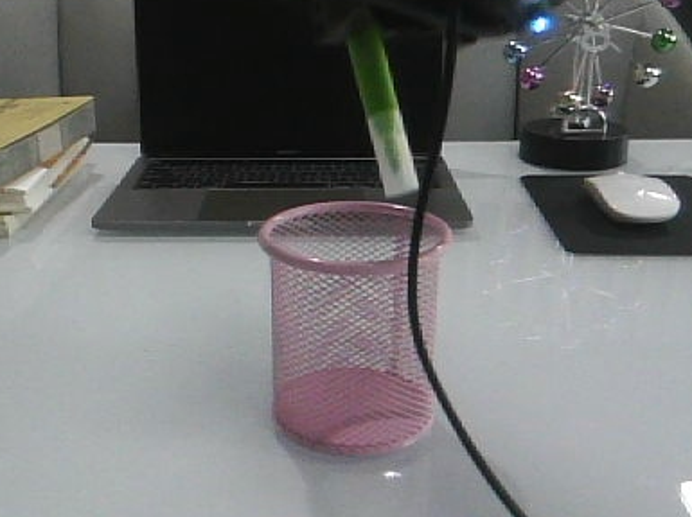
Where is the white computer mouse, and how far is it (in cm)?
(633, 198), 69.2 cm
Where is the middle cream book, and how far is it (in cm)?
(20, 192), 69.7 cm
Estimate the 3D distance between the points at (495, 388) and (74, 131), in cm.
51.6
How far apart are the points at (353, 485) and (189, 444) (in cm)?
8.4
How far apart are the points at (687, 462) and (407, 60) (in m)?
0.560
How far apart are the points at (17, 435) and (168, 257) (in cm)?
24.5
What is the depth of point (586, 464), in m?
0.409
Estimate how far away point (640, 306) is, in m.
0.566
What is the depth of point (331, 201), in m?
0.448
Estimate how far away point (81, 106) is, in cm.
83.5
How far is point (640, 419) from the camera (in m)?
0.442
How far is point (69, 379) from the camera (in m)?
0.484
